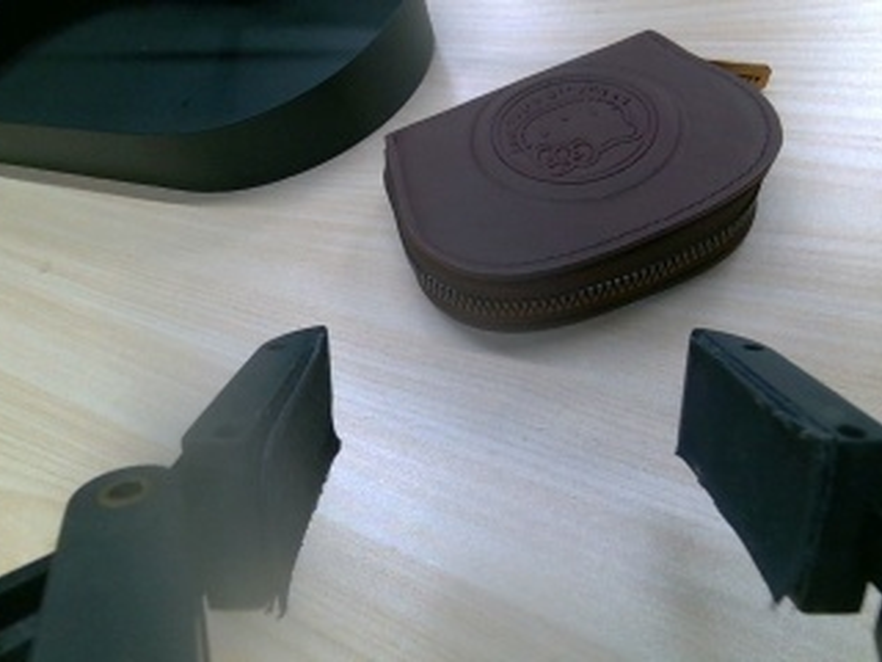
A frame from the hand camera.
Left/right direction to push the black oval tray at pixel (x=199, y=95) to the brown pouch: right.
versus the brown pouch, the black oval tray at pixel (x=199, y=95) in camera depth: farther
